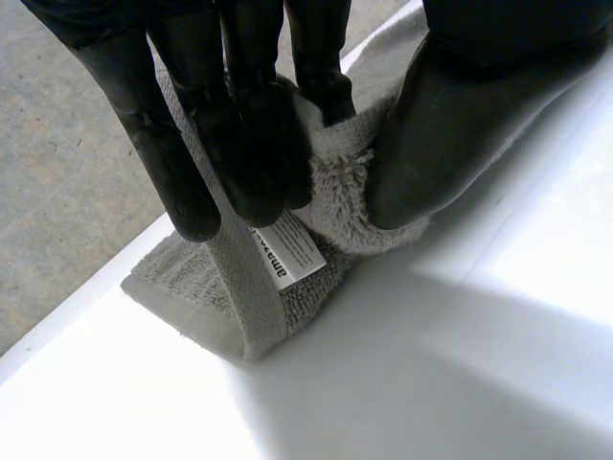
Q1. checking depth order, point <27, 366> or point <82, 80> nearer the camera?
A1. Point <27, 366>.

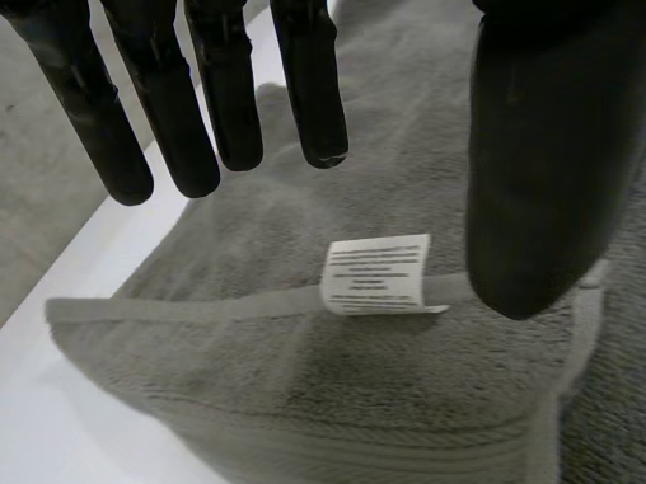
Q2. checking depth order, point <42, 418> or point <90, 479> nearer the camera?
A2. Point <90, 479>.

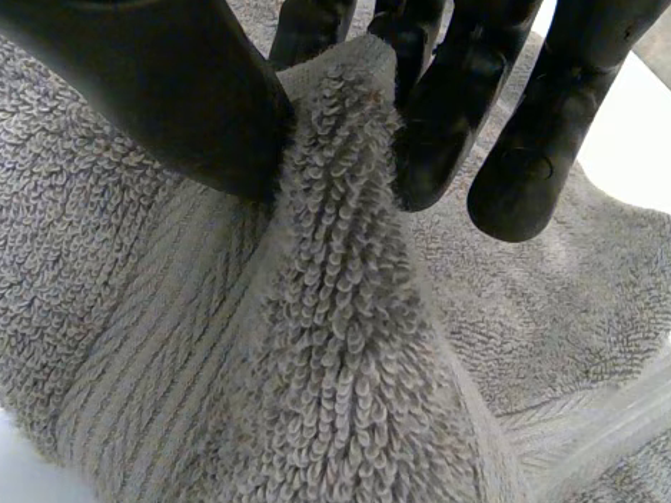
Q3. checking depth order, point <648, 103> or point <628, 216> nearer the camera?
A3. Point <628, 216>.

